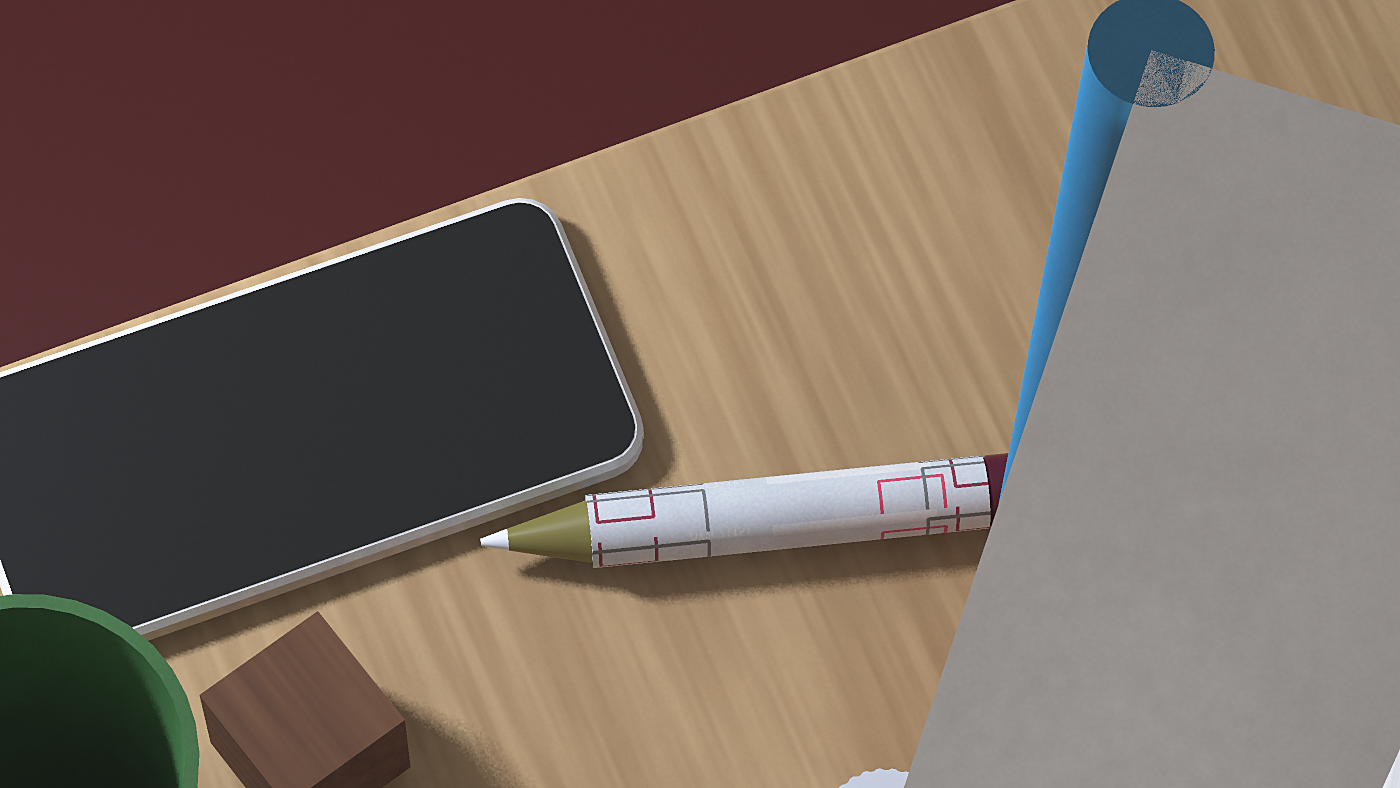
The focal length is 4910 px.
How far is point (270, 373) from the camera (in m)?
1.166
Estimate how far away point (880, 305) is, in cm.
118.4
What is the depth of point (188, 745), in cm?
101.7
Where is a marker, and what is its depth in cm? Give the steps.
Position in the image: (766, 513)
Endpoints: (742, 479), (749, 552)
Span in the image = √((749 - 742)² + (552 - 479)²) = 73 px
Real span ≈ 1.7 cm
Distance from the camera = focal length × real span / span in the image = 4910 × 1.7 / 73 = 114.3 cm
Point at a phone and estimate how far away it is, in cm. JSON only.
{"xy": [311, 423], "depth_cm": 116.1}
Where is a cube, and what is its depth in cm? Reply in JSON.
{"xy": [306, 717], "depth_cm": 110.6}
